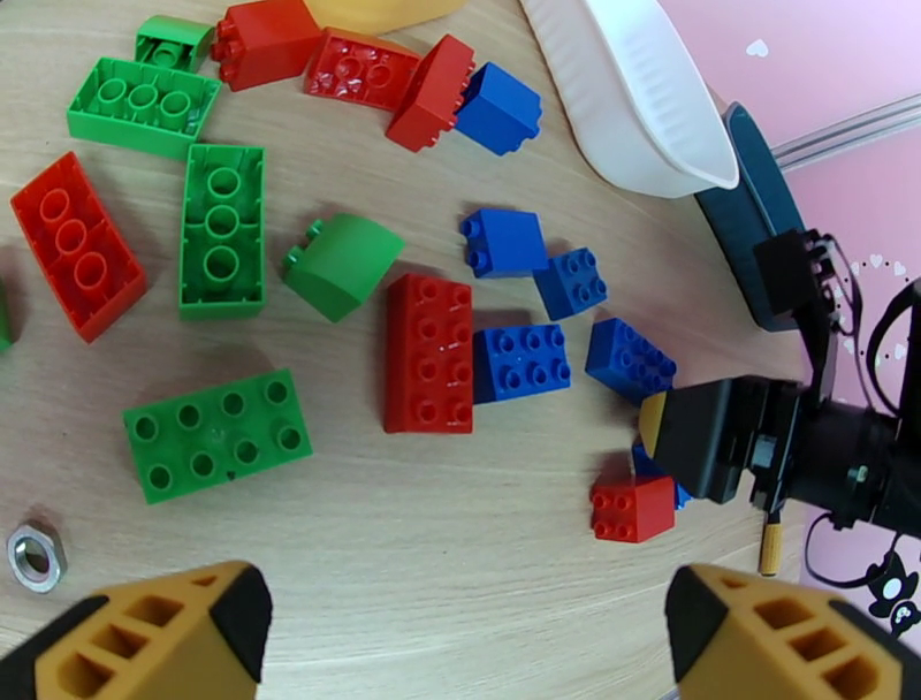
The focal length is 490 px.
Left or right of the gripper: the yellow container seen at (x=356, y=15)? left
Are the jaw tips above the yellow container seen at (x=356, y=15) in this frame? no
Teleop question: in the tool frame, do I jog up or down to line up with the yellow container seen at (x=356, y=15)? up
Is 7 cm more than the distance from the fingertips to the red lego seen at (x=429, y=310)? no
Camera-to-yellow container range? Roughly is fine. 19 cm
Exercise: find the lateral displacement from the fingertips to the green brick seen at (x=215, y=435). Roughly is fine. 8 cm to the left
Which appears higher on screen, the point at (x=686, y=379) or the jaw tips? the point at (x=686, y=379)
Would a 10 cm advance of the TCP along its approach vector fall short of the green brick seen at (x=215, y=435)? no
